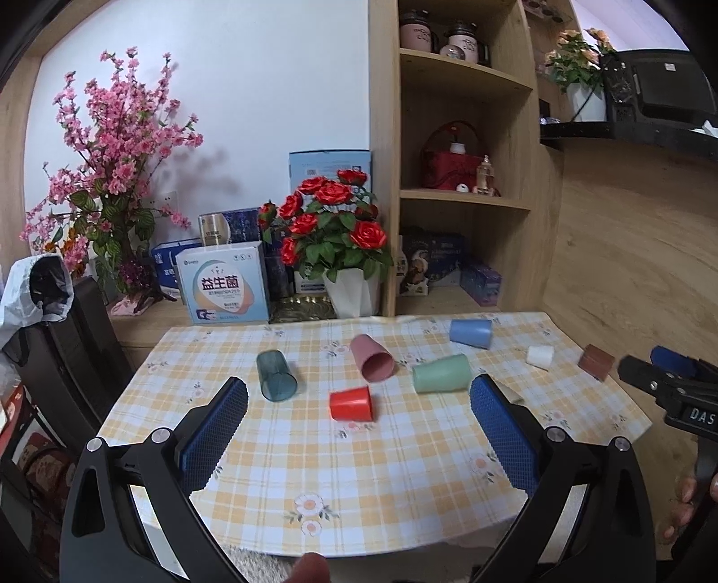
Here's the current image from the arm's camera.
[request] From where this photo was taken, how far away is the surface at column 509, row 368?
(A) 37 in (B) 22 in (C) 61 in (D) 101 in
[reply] B
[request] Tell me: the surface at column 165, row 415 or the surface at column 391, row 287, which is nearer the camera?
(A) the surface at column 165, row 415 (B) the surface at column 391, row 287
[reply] A
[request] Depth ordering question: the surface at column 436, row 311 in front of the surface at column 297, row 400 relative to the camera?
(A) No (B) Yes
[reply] A
